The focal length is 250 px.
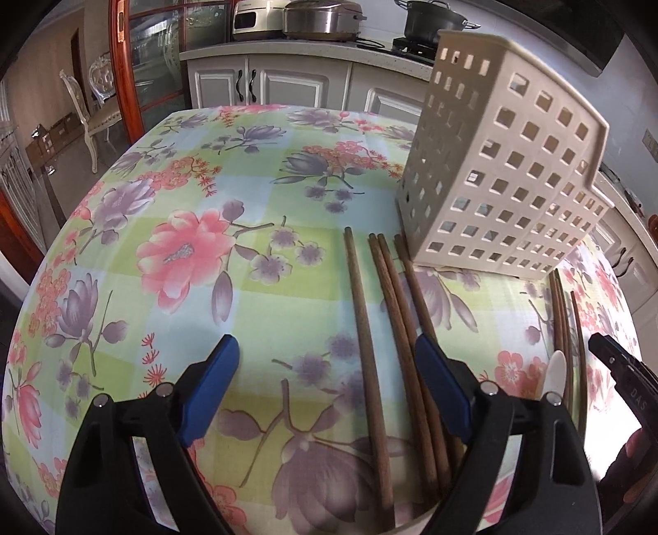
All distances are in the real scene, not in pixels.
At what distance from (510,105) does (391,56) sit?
23.30 inches

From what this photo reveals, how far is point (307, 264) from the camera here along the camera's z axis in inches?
6.30

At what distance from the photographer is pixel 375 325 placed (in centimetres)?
14.0

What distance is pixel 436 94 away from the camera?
118 mm

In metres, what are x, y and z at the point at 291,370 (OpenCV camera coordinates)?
(-0.018, 0.050, 0.121)

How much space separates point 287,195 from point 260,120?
0.18m

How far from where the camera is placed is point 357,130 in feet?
0.97

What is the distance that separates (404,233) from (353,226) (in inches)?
1.54

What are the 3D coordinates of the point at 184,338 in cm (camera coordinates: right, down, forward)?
(-8.0, 3.8, 12.1)

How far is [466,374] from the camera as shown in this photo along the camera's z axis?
7.5 cm

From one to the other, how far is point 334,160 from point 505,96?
190 millimetres

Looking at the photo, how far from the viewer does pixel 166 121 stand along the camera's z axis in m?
0.30

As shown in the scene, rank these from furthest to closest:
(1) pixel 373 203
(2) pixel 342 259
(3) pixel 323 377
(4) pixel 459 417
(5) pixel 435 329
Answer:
(1) pixel 373 203, (2) pixel 342 259, (5) pixel 435 329, (3) pixel 323 377, (4) pixel 459 417

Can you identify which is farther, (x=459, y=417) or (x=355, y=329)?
(x=355, y=329)

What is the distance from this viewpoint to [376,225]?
7.40 inches

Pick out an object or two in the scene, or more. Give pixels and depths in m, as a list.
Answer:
- flowered tablecloth (185,255): 0.153 m
- white basket (494,185): 0.109 m

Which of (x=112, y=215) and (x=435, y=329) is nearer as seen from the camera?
(x=435, y=329)

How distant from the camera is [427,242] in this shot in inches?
5.71
